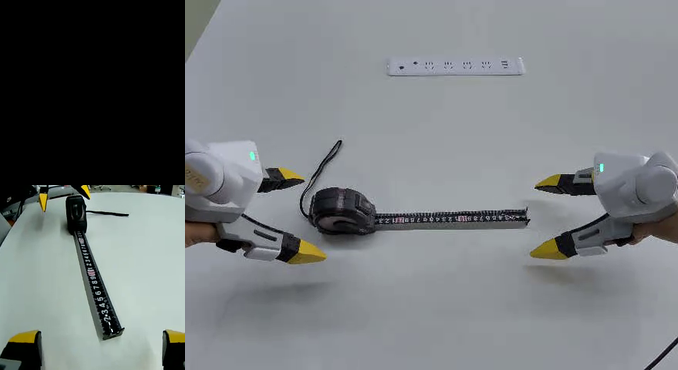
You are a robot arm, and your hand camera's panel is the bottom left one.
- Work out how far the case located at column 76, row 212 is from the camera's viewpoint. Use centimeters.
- It's roughly 27.4 cm from the lens.
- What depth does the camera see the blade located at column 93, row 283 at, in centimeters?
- That's 18.9 cm.
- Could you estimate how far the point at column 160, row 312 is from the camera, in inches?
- It's about 6.6 in away.
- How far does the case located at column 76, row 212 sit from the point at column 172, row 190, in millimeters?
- roughly 5443 mm
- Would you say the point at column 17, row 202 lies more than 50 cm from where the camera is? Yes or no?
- Yes
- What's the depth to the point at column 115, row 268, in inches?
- 9.0 in from the camera.
